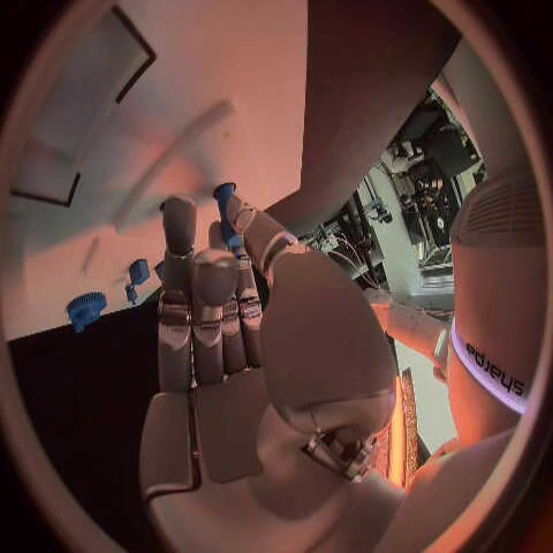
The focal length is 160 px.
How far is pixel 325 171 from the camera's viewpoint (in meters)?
0.208

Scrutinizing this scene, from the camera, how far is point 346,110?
106 mm

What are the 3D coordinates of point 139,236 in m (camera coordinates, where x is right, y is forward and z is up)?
(-0.121, 0.109, 0.028)

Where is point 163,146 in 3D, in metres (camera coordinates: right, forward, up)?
(-0.061, 0.062, 0.057)

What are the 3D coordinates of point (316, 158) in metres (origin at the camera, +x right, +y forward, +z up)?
(0.053, 0.167, 0.116)

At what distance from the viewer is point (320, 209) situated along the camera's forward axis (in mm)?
403

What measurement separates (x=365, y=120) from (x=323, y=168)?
0.083m

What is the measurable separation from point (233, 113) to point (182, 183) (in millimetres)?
53

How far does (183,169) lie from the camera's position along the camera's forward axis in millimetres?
85

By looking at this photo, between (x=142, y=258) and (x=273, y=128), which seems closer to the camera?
(x=273, y=128)

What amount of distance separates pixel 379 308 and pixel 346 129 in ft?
1.413

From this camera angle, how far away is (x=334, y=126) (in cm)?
12.3

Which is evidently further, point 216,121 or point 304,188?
point 304,188

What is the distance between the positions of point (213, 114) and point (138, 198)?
6.7 cm

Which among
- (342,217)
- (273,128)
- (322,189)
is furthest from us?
(342,217)

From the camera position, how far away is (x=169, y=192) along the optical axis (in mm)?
93

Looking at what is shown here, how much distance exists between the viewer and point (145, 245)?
0.408 feet

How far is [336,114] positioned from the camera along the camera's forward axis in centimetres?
10.9

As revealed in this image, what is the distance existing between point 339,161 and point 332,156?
3.2 centimetres

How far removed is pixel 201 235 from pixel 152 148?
0.422 feet

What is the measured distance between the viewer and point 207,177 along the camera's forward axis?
0.105 m

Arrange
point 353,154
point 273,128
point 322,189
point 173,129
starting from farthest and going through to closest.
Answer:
point 322,189 → point 353,154 → point 273,128 → point 173,129

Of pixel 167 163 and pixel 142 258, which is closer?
pixel 167 163
